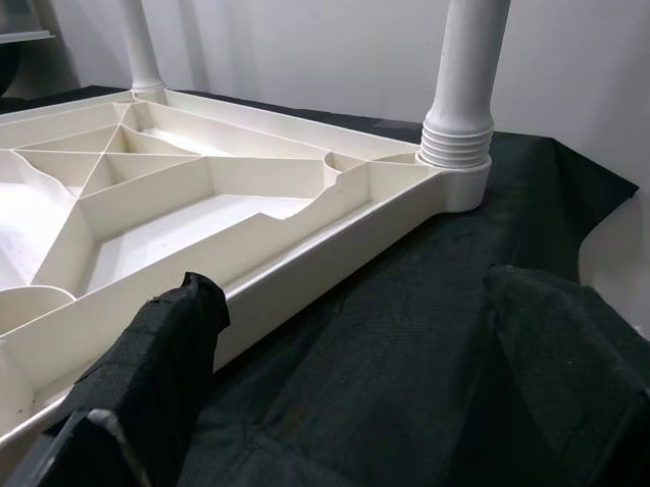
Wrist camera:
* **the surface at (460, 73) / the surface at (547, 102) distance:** 29.1 cm
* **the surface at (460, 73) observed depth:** 25.2 cm
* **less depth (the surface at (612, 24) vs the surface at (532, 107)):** The surface at (612, 24)
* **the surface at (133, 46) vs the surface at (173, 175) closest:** The surface at (173, 175)
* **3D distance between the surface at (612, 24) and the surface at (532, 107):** 10.2 cm
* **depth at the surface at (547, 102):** 47.8 cm
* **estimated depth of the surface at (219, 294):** 10.0 cm
